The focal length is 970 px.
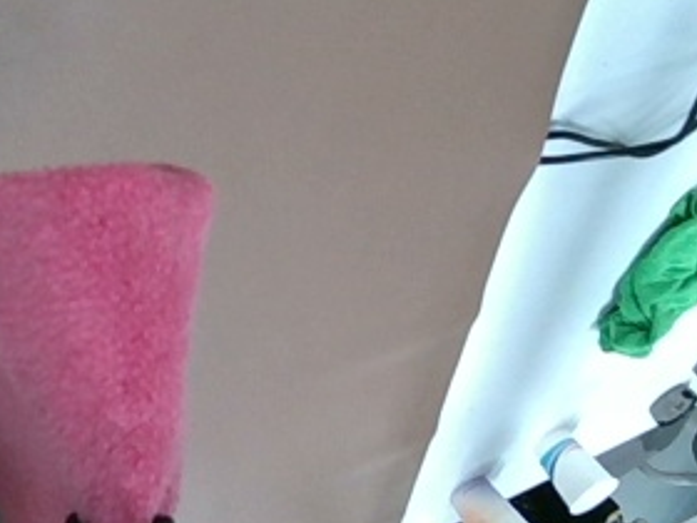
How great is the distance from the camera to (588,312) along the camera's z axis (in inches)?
39.46

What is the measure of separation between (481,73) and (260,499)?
17.98 inches

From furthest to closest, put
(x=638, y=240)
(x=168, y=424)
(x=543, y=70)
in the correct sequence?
(x=638, y=240), (x=543, y=70), (x=168, y=424)

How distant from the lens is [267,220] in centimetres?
59.6

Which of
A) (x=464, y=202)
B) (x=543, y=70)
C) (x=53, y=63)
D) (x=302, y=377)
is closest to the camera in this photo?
(x=53, y=63)

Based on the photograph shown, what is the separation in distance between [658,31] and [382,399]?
1.232ft

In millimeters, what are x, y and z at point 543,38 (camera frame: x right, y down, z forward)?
(119, -139, 627)

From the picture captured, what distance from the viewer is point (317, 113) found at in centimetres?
55.2

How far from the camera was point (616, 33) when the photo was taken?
2.213 feet

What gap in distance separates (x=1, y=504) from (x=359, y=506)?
907mm

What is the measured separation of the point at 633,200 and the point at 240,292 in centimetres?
39.9

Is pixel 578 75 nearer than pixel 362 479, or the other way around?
pixel 578 75

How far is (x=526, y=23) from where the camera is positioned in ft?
1.99

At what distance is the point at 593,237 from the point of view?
0.89 metres

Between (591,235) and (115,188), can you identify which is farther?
(591,235)

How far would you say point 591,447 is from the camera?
1.34 m

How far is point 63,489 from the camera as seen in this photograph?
14.5 centimetres

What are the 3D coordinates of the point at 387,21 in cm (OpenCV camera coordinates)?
(2.0, -13.0, 53.2)

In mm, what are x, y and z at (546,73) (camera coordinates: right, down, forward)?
(126, -123, 656)

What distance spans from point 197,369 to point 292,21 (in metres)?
0.28

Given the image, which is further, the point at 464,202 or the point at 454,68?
the point at 464,202

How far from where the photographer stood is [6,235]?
148 mm

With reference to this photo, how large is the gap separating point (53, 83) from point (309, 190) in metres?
0.21
